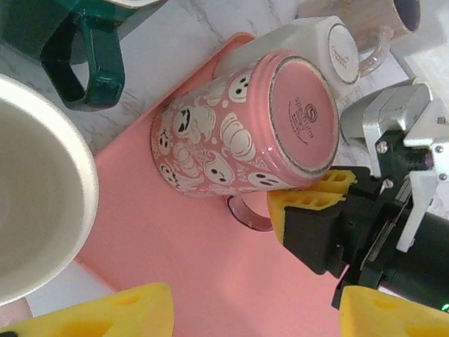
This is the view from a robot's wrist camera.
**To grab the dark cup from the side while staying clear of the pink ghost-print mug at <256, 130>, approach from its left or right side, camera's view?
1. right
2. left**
2

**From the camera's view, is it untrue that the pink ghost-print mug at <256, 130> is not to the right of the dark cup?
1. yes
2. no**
1

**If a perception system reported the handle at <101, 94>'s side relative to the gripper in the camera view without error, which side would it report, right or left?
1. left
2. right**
1

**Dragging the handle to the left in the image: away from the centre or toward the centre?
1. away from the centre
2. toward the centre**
1

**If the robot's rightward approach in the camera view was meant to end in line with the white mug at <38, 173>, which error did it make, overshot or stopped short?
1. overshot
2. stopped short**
1

